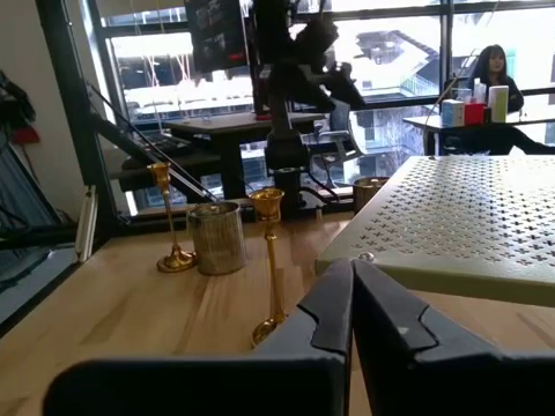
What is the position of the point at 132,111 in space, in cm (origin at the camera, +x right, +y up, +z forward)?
(-127.5, 85.8, 348.8)

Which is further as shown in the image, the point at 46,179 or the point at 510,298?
the point at 46,179

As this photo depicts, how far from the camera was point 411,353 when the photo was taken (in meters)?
0.057

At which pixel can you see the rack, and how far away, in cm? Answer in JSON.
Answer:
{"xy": [534, 231], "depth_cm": 22.6}

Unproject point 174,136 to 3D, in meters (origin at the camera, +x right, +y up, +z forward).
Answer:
(-0.397, 0.277, 1.515)

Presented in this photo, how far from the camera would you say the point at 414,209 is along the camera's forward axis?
0.295 meters

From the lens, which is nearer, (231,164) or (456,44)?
(231,164)

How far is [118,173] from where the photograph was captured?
1.115 metres

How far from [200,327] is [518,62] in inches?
155.01

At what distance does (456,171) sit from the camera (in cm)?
39.3

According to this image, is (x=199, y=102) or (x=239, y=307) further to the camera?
(x=199, y=102)

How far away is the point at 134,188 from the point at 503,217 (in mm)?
1069

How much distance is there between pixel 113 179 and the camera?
802 millimetres

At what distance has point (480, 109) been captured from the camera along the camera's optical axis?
2277mm

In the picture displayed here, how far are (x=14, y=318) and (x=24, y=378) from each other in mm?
148

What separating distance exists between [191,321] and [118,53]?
11.454 feet

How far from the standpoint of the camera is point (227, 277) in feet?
1.812

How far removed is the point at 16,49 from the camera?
10.054ft
